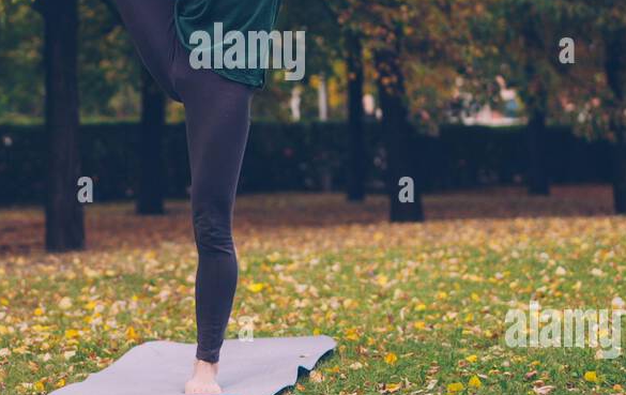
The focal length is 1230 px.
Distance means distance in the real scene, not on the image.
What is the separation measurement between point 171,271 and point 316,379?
248 inches

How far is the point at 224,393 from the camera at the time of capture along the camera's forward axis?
641 cm

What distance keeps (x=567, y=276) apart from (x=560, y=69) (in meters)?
12.2

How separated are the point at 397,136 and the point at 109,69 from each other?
861 centimetres

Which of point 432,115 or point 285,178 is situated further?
point 285,178

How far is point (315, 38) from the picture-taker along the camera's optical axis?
24940 millimetres

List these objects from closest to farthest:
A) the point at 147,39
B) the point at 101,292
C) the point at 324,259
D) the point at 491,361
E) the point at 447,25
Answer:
the point at 147,39, the point at 491,361, the point at 101,292, the point at 324,259, the point at 447,25

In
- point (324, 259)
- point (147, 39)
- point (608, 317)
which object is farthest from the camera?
point (324, 259)

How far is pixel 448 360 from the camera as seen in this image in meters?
7.77

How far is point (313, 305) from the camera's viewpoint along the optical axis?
34.8ft

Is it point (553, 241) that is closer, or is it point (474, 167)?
point (553, 241)

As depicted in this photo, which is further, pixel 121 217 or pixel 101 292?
pixel 121 217

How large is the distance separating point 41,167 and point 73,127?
13.6 m

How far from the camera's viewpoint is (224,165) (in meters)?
6.20

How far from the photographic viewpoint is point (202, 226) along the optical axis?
20.6 feet

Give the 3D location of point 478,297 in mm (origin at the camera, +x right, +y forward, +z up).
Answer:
(1419, 10736, -847)

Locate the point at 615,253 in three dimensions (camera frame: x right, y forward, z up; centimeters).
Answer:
(317, 1315, -57)

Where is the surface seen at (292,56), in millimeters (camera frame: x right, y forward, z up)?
(-311, 18821, 2173)

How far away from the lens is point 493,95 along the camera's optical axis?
2348cm

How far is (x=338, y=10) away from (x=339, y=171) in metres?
16.6

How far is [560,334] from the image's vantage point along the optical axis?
8551mm

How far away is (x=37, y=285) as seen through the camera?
492 inches

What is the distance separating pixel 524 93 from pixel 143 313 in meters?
15.0
